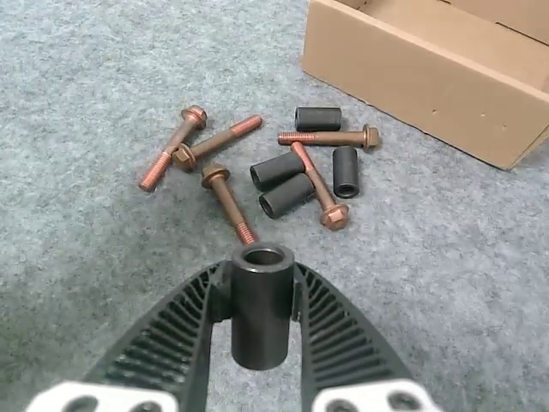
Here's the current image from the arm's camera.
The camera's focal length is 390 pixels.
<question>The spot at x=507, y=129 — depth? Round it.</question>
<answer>0.27 m</answer>
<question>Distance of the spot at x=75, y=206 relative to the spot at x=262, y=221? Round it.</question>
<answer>0.12 m</answer>
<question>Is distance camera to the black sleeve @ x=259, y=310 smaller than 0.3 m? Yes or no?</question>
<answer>yes</answer>
